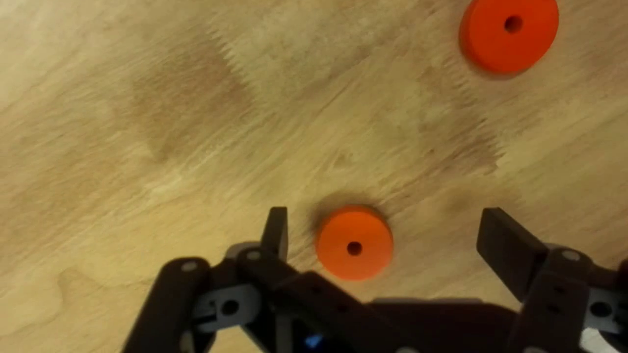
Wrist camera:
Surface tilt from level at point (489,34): 2°
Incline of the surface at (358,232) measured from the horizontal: 4°
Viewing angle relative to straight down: 13°
